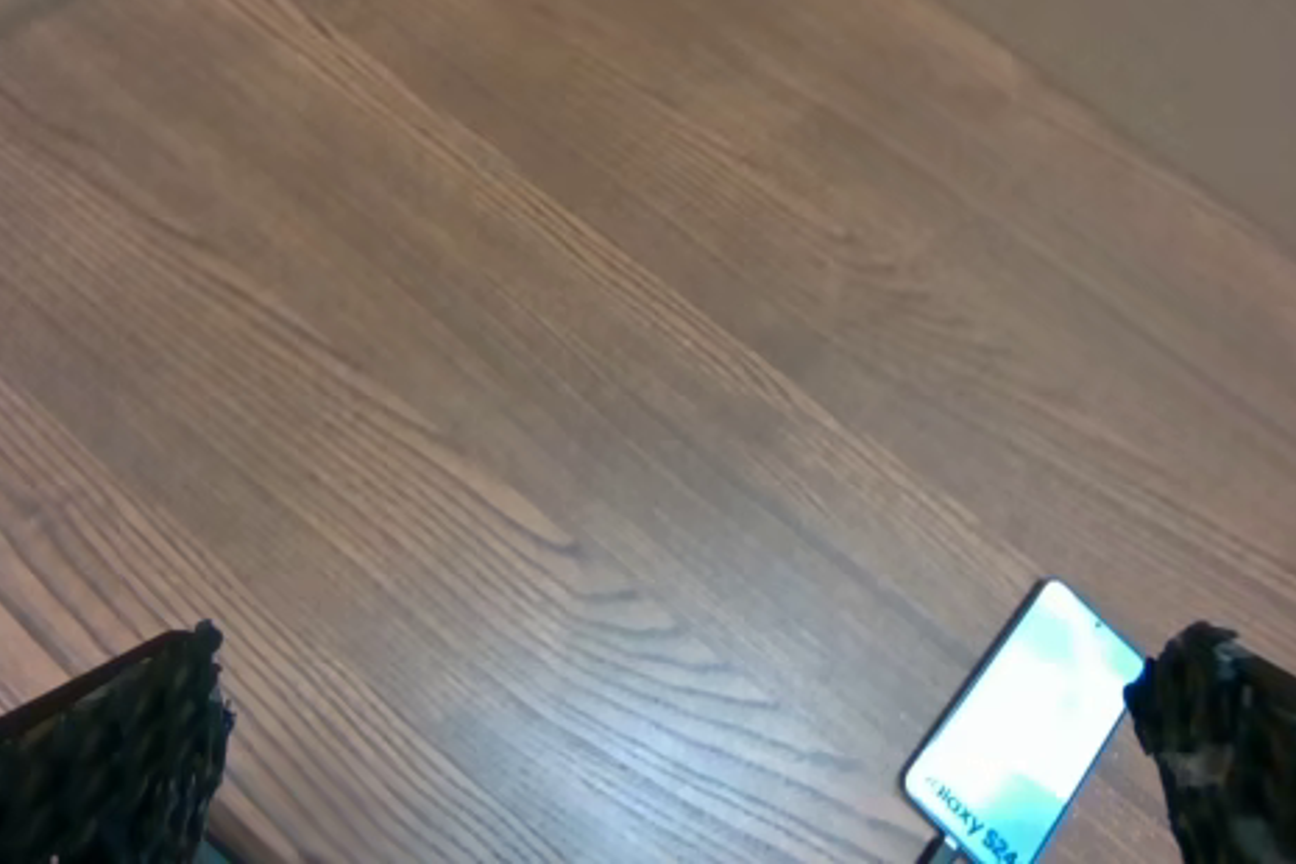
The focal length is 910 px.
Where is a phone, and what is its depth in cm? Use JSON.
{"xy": [1010, 751], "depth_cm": 48.4}
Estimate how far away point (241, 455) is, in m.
0.466
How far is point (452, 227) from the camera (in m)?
0.548
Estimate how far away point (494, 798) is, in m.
0.425
